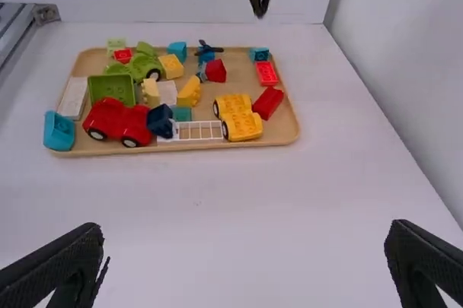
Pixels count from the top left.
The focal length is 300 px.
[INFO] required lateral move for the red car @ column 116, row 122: Left.
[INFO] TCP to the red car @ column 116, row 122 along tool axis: 0.312 m.
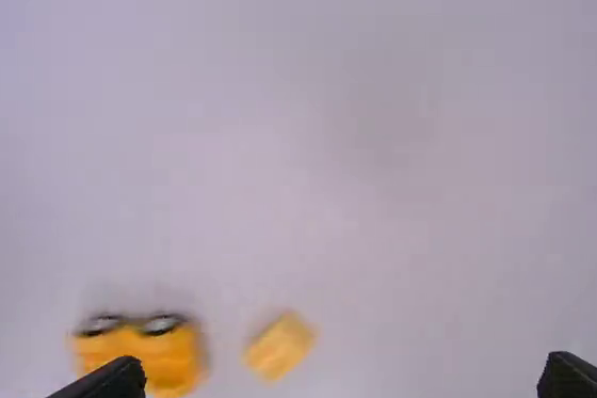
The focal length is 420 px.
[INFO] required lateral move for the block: Left.
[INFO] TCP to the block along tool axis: 0.168 m.
